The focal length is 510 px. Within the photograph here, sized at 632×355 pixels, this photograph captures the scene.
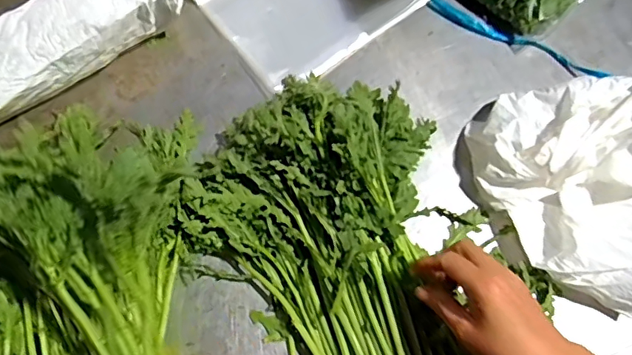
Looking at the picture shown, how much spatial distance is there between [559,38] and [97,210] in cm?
53.8

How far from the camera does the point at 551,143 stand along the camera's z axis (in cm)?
50.9

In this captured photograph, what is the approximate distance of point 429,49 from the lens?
61.9 centimetres

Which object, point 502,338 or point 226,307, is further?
point 226,307

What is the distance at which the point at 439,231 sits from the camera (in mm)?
548

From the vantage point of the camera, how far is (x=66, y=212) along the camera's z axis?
0.36 metres

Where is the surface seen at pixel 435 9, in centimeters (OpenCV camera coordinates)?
(13.9, -19.5, 63.5)

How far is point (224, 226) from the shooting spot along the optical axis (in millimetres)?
500

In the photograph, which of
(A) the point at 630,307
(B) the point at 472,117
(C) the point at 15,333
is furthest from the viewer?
(B) the point at 472,117

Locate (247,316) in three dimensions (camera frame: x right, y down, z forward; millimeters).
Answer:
(-71, 142, 507)

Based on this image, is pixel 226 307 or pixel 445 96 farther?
pixel 445 96

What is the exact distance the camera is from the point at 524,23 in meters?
0.60

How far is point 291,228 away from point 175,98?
0.21 m

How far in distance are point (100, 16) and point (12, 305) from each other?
11.86 inches

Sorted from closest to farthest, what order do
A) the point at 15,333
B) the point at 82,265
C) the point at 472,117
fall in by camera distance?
1. the point at 82,265
2. the point at 15,333
3. the point at 472,117

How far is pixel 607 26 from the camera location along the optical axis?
2.047 ft

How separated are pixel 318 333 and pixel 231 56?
0.33 metres

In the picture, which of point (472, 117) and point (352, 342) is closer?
point (352, 342)

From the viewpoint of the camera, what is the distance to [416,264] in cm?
44.7

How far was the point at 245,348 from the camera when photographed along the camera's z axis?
49.7 cm

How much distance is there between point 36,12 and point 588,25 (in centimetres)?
60.6

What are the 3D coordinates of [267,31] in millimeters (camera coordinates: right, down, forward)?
(-59, -172, 625)

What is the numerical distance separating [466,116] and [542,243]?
0.16 metres
